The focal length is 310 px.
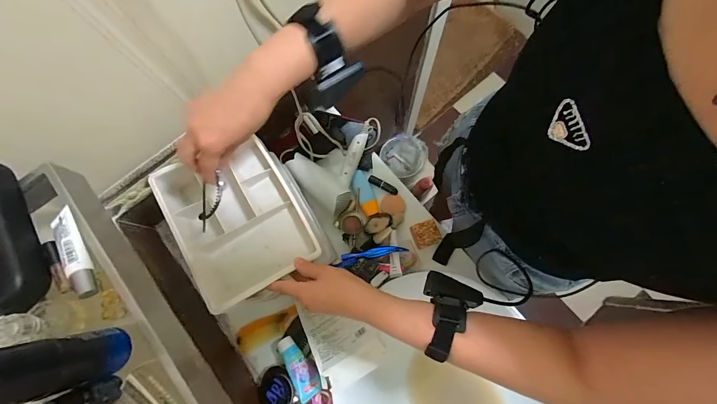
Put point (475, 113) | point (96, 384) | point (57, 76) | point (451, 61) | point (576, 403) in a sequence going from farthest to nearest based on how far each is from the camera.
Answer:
point (451, 61) → point (475, 113) → point (57, 76) → point (576, 403) → point (96, 384)

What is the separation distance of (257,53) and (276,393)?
58.0cm

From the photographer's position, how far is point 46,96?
420 mm

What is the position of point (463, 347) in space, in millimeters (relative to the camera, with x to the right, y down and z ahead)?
(115, 158, 337)

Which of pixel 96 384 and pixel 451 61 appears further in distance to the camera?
pixel 451 61

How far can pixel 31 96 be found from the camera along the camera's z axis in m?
0.410

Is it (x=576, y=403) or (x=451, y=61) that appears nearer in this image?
(x=576, y=403)

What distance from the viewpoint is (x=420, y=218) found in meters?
0.717

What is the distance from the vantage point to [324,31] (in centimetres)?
32.9

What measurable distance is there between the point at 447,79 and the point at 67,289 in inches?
67.90

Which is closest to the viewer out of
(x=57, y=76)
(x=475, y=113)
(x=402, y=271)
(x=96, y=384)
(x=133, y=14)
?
(x=96, y=384)

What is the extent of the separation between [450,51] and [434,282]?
1504mm

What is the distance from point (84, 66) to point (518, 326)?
0.646m

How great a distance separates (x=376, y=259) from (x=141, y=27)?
0.531 metres

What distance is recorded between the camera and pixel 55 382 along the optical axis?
237 mm

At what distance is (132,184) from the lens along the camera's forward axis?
21.69 inches

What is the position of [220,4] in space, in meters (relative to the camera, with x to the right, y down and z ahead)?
(-0.190, -0.273, 0.427)

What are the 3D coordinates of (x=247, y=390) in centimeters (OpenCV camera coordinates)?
(-22.1, 37.3, 61.4)

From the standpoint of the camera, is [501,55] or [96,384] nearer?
[96,384]

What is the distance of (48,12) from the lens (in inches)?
14.46

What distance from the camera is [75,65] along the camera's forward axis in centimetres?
42.3

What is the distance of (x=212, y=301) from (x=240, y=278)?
1.89 inches

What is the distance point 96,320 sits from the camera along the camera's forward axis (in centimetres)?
30.9
